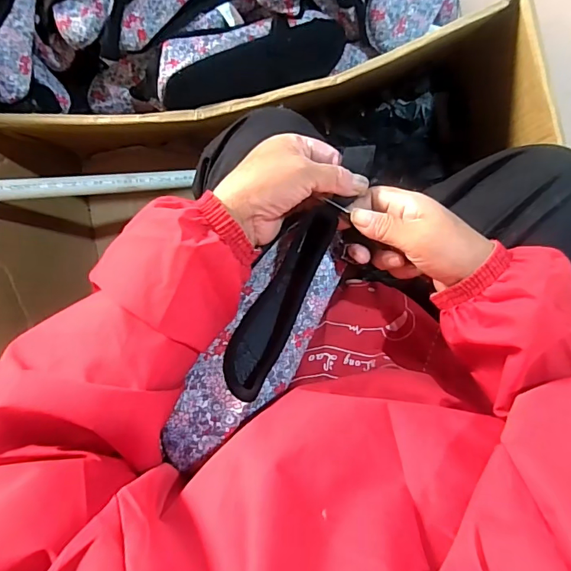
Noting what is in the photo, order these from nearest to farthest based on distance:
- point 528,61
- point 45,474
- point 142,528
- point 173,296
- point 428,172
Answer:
point 142,528 < point 45,474 < point 173,296 < point 528,61 < point 428,172

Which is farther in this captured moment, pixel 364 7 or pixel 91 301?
pixel 364 7

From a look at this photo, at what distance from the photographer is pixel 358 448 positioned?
29.6 centimetres

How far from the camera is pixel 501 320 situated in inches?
12.68

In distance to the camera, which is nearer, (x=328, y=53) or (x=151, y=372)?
(x=151, y=372)

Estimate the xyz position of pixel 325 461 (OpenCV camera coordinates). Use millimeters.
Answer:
(25, 110, 280)

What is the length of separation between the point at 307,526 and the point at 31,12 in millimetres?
716

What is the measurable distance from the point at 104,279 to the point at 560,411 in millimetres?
341

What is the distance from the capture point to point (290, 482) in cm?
25.8

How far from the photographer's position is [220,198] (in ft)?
1.136

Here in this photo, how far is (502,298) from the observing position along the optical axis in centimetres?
32.6

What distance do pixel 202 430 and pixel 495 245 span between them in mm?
268

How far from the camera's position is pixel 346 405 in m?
0.324

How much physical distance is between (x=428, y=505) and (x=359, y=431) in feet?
0.200

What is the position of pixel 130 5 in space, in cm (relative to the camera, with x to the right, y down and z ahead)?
(-19.6, -35.6, 58.3)

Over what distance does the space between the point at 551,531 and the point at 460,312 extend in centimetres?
16.5

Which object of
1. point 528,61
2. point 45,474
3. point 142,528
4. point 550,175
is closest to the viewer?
point 142,528

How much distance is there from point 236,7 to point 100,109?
0.257 meters

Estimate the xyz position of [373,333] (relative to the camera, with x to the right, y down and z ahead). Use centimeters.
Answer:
(8.6, 4.7, 43.6)

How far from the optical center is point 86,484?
0.892ft

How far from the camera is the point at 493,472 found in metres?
0.252

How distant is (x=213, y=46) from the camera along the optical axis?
1.836ft

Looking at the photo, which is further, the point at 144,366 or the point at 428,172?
the point at 428,172
